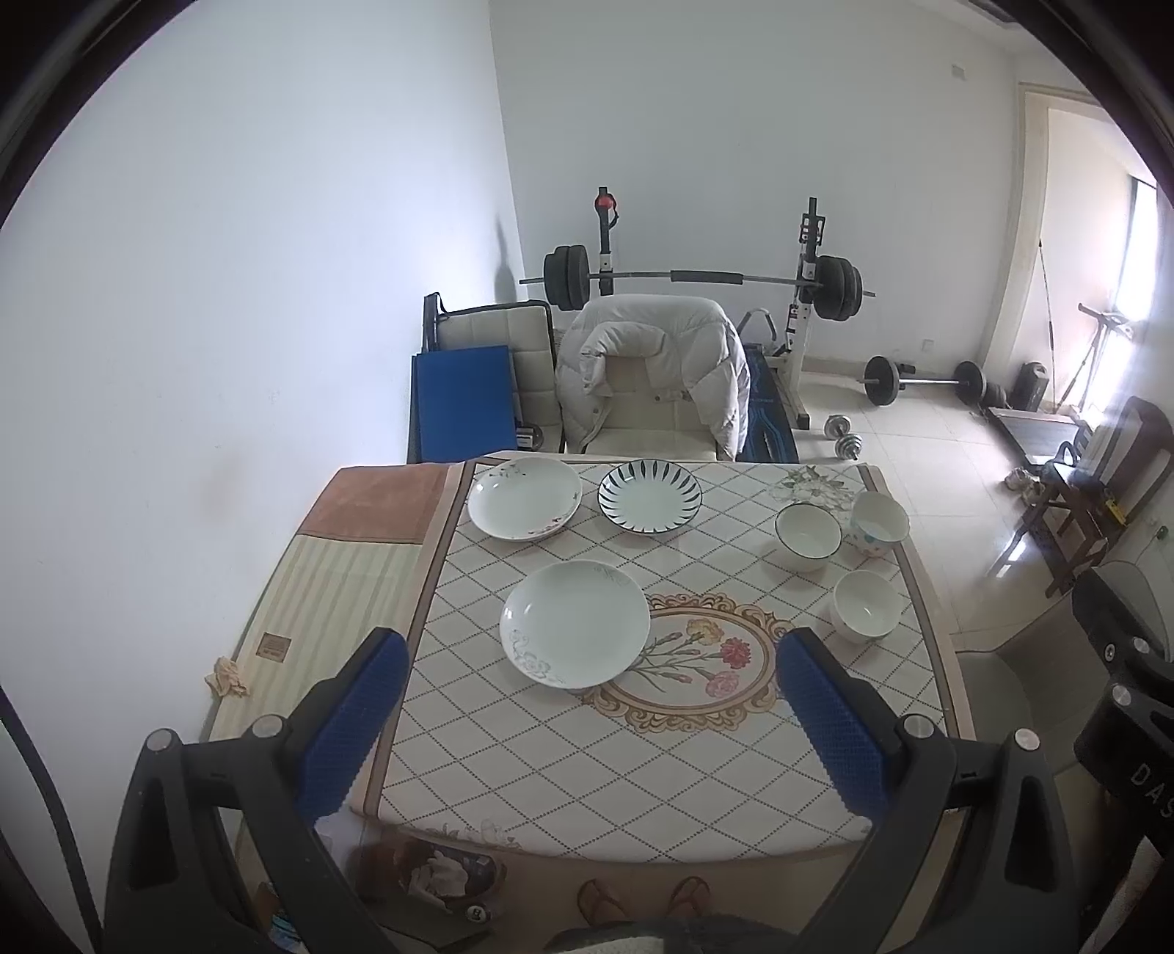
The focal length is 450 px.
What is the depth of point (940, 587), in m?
1.29
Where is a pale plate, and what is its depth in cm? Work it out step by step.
Position in the image: (577, 621)
Edges: (500, 625), (649, 625)
Size in the image = 649 - 500 = 149 px
Real size ≈ 20.6 cm
Depth = focal length · real size / size in the image = 450 · 20.6 / 149 = 62.2 cm
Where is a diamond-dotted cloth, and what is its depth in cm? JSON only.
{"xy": [499, 756], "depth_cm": 47.2}
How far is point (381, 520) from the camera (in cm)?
77.4
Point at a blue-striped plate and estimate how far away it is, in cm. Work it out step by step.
Position in the image: (642, 494)
Edges: (599, 496), (701, 496)
Size in the image = 701 - 599 = 102 px
Real size ≈ 17.6 cm
Depth = focal length · real size / size in the image = 450 · 17.6 / 102 = 77.6 cm
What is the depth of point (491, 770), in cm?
46.1
